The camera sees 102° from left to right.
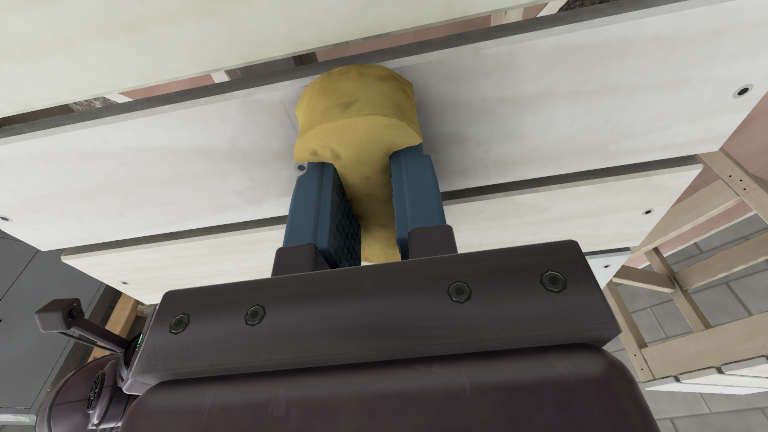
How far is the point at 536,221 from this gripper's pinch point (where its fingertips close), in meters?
0.102

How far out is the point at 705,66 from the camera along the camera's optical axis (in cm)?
10.7

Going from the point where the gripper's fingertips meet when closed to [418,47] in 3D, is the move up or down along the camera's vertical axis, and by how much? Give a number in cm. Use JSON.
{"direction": "up", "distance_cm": 3.4}

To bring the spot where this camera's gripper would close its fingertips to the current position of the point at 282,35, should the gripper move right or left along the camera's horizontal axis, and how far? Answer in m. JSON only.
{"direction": "left", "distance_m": 0.026}

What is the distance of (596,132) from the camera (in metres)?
0.127

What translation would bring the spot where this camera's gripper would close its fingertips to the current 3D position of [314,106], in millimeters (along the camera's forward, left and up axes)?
(-35, 16, 11)

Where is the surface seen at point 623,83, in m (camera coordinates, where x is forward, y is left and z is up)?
(0.111, -0.084, 0.047)

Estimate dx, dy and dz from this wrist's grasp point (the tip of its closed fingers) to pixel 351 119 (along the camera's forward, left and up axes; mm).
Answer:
(-45, 4, 4)

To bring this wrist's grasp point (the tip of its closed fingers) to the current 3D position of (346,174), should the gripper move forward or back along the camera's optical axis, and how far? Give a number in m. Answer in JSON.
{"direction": "back", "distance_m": 0.029}

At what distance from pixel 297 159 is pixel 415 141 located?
0.037m

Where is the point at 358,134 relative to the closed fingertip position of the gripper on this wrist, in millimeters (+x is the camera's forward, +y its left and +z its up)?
(-41, 3, 1)

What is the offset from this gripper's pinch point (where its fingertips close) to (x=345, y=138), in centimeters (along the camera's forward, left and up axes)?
(-4.1, 0.6, 0.0)

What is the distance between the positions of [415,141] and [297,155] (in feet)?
0.120

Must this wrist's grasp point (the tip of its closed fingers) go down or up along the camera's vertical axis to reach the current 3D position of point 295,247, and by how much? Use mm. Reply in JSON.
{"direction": "down", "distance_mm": 31}

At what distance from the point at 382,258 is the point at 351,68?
0.078 meters

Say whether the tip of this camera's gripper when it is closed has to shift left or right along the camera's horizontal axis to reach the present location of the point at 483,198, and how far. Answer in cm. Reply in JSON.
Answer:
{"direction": "right", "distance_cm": 5.4}

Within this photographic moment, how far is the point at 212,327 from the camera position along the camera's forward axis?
67 millimetres

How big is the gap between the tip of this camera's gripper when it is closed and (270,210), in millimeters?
62

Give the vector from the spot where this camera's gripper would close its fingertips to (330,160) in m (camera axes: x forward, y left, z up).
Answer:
(-0.032, 0.012, -0.005)

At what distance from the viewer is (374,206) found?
0.366 ft
